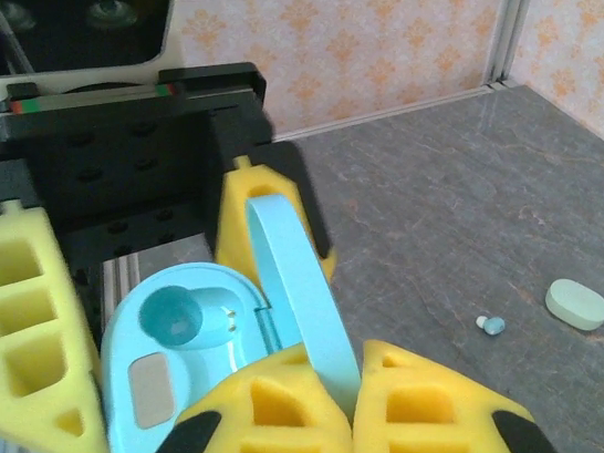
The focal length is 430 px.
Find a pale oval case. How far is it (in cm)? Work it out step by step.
Location: (578, 304)
Edge pixels: (567, 323), (586, 287)
Apparent span = sqrt((586 - 567)^2 + (323 - 287)^2) = 41 px
Physical span ≈ 4.4 cm
Depth = focal length * physical span / apparent span = 430 * 4.4 / 41 = 46.1 cm
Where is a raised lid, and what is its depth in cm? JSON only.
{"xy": [289, 270], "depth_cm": 8.3}
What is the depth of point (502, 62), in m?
0.85
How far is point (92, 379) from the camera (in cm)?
9.6
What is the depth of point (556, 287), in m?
0.46
